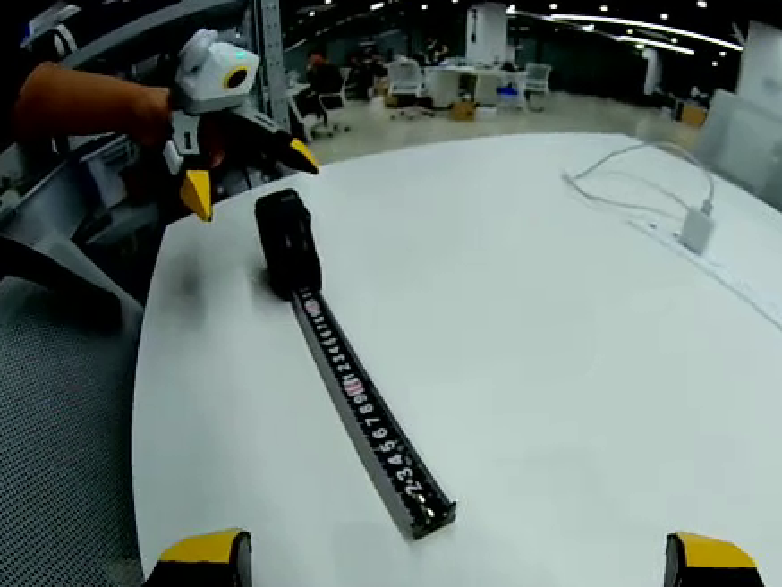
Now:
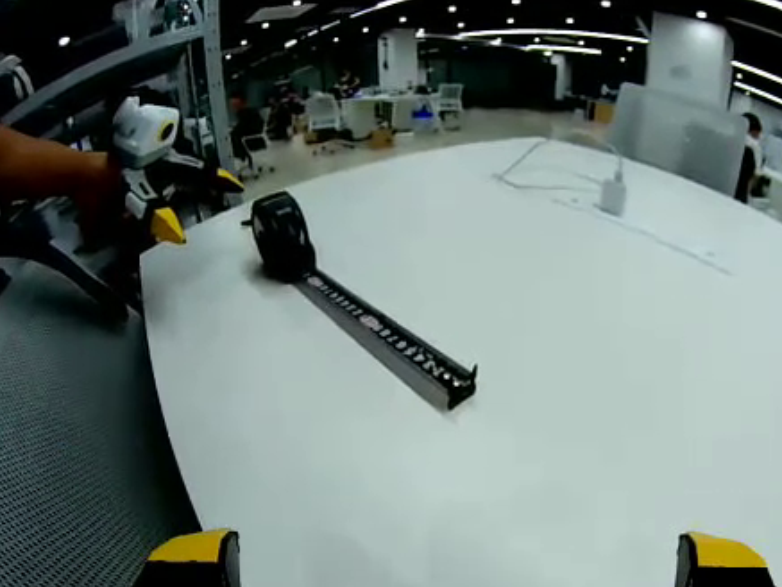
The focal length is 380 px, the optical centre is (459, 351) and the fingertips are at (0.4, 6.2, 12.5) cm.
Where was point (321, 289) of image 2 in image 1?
[315, 320]
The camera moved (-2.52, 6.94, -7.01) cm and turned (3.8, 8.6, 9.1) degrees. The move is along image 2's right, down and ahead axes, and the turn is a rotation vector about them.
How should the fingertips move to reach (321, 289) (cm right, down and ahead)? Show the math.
Match in image 1: (315, 320)
Lens distortion: small
Without the rotation = (315, 320) rotated by (-3.8, -8.6, -9.1) degrees = (244, 373)
Parallax in y = 373 − 289 = 84 px
Pixels from centre = 373 − 351 = 22 px
Depth = (focal length × move down − pixels from centre × move ahead) ÷ parallax = (380 × 6.94 − 22 × (-7.01)) ÷ 84 = (2637.2 − (-154.22)) ÷ 84 = 2791.42 ÷ 84 = 33.2 cm
Right of the camera ≈ -12.8 cm
Down from the camera ≈ -5.8 cm
Offset = (right, down, depth) − fingertips = (-12.8, -5.8, 33.2) − (0.4, 6.2, 12.5) = (-13.2, -12.0, 20.7) cm
Between the fingers? no
